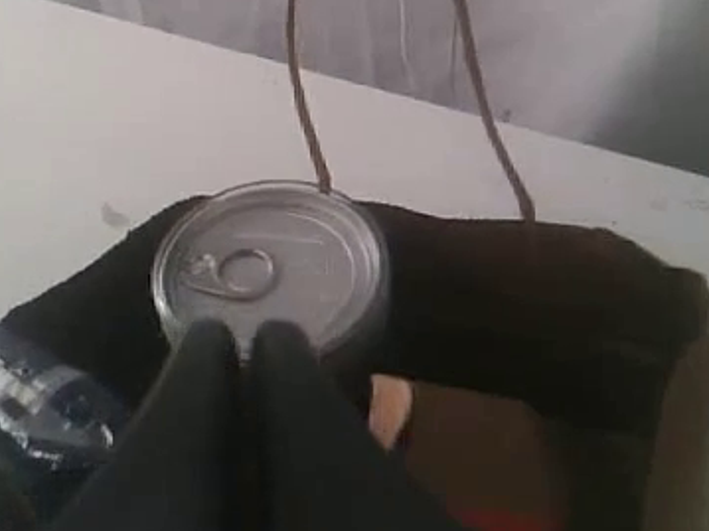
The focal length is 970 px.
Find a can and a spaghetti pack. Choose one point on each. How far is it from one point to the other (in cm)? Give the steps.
Can: pixel (271, 263), depth ≈ 30.7 cm
Spaghetti pack: pixel (20, 389), depth ≈ 29.3 cm
Gap across the image ≈ 8.4 cm
Depth gap = 30.7 - 29.3 = 1.4 cm
Total distance = √(gap across the image² + depth gap²) = √(8.4² + 1.4²) = 8.5 cm
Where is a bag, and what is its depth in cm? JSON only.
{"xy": [680, 456], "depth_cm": 26.4}
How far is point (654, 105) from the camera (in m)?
0.757
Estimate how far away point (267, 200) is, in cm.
33.0
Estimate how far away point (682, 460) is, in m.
0.265
